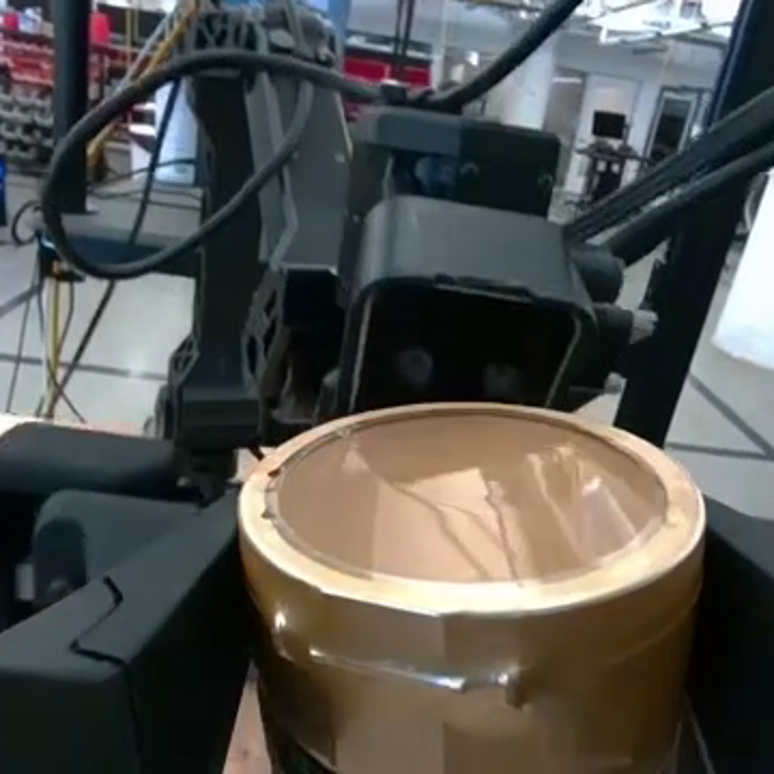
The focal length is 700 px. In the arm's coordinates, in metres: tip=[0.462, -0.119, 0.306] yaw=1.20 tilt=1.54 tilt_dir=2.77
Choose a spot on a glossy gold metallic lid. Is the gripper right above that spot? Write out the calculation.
Glossy gold metallic lid: pixel (471, 517)
Where the gripper would land: (451, 514)
Offset right in the image ≈ -0.002 m
Offset up in the image ≈ -0.021 m
Image right, in the arm's axes = (cos(yaw), sin(yaw)) = (cos(1.20), sin(1.20)) = (0.362, 0.932)
Image up, in the arm's axes = (-sin(yaw), cos(yaw)) = (-0.932, 0.362)
Move = offset right × image right + offset up × image up = -0.002 × (0.362, 0.932) + (-0.021) × (-0.932, 0.362) = (0.019, -0.009) m
New position = tip + move = (0.462, -0.119) + (0.019, -0.009) = (0.481, -0.128) m
Length of the move = √(0.019² + (-0.009)²) = 0.021 m
Lined up (within 0.02 m)? 0.021 ≥ 0.02, so no
